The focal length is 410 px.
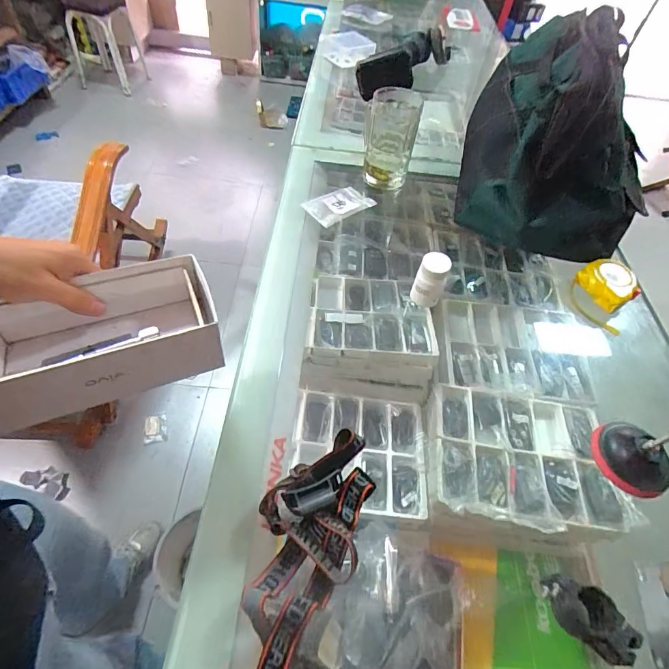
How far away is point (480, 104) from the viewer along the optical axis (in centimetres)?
73.6

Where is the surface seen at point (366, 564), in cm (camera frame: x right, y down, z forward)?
(4.1, 29.0, 53.9)

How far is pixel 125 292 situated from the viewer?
0.38 m

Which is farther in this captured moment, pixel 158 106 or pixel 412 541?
pixel 158 106

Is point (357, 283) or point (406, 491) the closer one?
point (406, 491)

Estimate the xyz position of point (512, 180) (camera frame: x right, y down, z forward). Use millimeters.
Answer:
(241, -210, 547)

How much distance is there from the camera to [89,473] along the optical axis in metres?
1.21

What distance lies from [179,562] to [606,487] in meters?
0.85

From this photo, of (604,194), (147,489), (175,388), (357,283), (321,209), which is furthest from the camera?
(175,388)

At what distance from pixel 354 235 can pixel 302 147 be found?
191 mm

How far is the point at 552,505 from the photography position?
53.8cm

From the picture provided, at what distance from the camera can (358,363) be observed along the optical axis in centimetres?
62.6

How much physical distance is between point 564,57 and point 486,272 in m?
0.36

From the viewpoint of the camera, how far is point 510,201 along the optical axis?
0.57 metres

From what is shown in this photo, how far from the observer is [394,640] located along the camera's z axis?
0.51 m

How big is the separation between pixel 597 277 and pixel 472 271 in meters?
0.25

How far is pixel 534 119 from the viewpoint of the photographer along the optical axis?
20.94 inches

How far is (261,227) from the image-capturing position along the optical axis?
182.5cm

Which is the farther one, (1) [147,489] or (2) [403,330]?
(1) [147,489]

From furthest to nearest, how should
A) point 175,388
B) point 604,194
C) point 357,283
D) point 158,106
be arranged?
point 158,106 → point 175,388 → point 357,283 → point 604,194

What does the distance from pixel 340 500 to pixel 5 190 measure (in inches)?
62.49

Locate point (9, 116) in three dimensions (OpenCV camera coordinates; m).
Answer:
(-1.643, -1.103, 2.006)

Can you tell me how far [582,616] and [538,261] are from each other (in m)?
0.65
